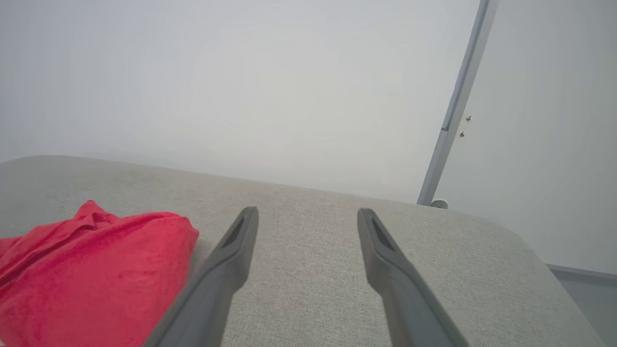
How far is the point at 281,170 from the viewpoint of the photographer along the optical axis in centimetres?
64.1

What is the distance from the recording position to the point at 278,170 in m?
0.641

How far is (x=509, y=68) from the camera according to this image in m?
0.521

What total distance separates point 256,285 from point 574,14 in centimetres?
74.5

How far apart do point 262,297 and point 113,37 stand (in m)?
0.628

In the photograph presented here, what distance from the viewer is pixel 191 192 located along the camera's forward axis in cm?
41.9

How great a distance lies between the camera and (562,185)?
62.3 centimetres

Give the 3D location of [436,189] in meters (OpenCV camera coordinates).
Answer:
(0.319, 0.039, 0.633)

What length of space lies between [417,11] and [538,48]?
28.1 centimetres

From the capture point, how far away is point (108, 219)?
30.0 cm

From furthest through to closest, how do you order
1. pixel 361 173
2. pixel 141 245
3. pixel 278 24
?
pixel 361 173 > pixel 278 24 > pixel 141 245

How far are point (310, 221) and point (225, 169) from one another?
0.376 m

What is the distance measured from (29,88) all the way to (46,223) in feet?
1.767

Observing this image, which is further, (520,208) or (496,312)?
(520,208)

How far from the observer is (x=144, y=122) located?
620 millimetres

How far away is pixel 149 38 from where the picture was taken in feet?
1.692

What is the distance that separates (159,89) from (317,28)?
392mm

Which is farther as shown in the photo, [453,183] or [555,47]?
[453,183]

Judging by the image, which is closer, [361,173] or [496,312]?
[496,312]

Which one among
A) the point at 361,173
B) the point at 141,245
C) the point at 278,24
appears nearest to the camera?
the point at 141,245

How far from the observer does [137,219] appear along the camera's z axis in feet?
0.803

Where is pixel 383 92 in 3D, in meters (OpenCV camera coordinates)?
(0.157, -0.168, 0.524)

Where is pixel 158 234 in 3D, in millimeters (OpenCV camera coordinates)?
(-143, 59, 237)
